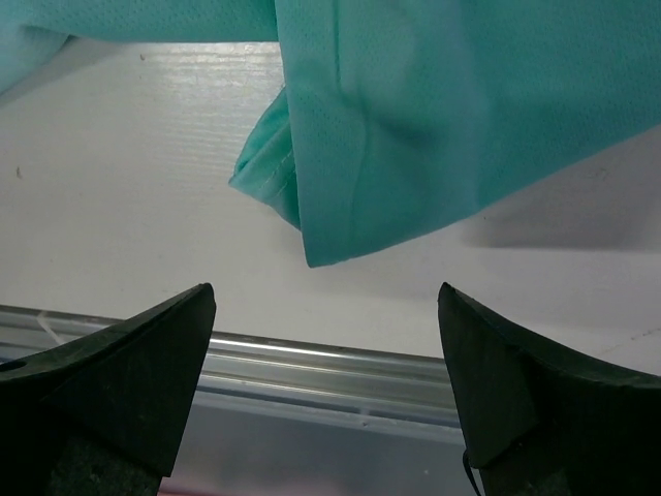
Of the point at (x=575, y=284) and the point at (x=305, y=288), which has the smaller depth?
point at (x=575, y=284)
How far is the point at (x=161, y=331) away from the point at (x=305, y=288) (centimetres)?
10.1
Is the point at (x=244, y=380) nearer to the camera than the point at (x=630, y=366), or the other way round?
point at (x=630, y=366)
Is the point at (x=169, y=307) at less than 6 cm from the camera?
no
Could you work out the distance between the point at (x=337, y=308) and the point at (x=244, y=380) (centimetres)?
11.4
